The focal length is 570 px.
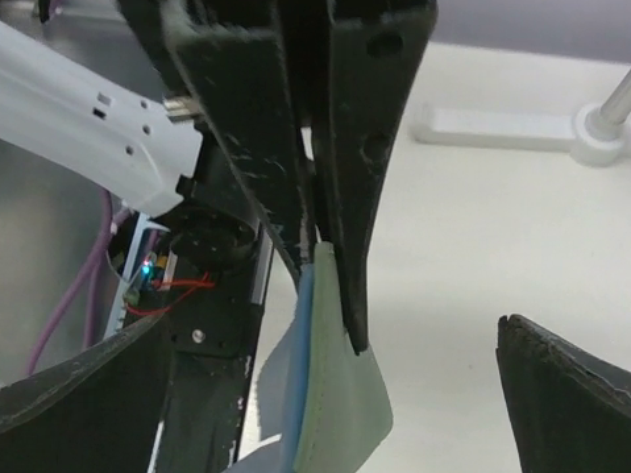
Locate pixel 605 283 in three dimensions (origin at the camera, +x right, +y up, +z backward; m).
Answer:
(0.262, -0.043, -0.502)

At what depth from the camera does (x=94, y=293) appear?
0.504 m

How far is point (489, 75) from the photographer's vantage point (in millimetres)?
599

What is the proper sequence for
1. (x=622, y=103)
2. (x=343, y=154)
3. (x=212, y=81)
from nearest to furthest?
(x=212, y=81), (x=343, y=154), (x=622, y=103)

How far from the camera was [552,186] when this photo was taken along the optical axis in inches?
21.45

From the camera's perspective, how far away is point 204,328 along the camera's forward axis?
0.482 m

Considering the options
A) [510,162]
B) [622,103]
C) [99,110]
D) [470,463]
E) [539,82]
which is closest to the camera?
[99,110]

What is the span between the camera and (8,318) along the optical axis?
1.634 ft

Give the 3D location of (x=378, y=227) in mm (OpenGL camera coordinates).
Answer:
(59, 8, -530)

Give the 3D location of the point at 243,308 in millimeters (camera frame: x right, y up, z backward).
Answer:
(-62, -63, -490)

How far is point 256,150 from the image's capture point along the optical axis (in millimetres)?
138

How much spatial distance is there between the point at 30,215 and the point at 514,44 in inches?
21.60

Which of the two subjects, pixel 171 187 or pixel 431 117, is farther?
pixel 431 117

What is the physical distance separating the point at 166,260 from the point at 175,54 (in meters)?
0.424

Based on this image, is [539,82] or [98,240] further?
[539,82]

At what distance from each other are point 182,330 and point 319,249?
0.358 metres

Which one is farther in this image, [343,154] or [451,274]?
[451,274]

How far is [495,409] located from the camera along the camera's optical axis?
1.503ft

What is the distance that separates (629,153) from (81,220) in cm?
53.4

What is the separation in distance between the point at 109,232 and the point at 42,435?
18.49 inches

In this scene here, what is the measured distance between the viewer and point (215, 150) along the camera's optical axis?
0.395m

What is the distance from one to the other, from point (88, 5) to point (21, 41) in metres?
0.363

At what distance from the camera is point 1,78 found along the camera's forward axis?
1.039 feet
